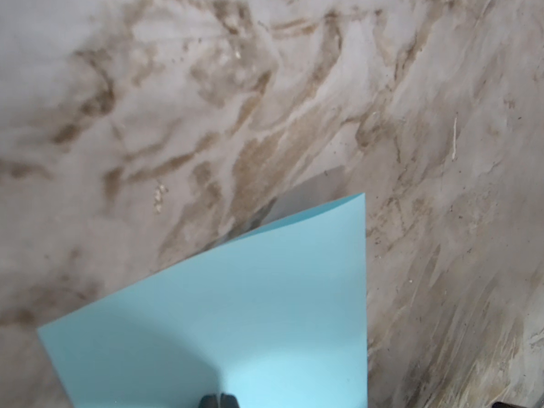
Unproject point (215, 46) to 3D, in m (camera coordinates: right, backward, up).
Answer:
(-0.015, -0.079, 0.036)

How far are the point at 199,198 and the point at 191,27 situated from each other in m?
0.04

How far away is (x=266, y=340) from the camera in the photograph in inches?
3.95

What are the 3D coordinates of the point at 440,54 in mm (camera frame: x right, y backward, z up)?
(66, -146, 55)

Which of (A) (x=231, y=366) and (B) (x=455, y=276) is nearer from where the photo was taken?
(A) (x=231, y=366)

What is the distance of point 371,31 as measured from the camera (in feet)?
0.38

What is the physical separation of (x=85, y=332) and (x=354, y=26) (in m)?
0.12

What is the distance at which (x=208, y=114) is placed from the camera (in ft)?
0.26

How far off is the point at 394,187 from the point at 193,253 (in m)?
0.09

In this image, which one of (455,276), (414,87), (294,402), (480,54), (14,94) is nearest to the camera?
(14,94)

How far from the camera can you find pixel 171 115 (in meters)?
0.07

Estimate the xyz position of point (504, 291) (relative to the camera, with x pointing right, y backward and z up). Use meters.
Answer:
(0.161, -0.246, -0.060)

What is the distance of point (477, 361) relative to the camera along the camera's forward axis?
235 mm

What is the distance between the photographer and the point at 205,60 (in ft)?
0.25

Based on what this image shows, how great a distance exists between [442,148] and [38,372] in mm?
171

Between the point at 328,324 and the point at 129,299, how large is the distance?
0.08 m

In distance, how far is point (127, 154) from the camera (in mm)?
67

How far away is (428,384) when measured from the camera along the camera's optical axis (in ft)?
0.62

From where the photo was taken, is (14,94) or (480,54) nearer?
(14,94)

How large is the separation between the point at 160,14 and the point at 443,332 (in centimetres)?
20.3

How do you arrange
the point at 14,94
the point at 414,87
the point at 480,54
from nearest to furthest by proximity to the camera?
the point at 14,94 → the point at 414,87 → the point at 480,54

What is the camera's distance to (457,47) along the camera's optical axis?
0.15m
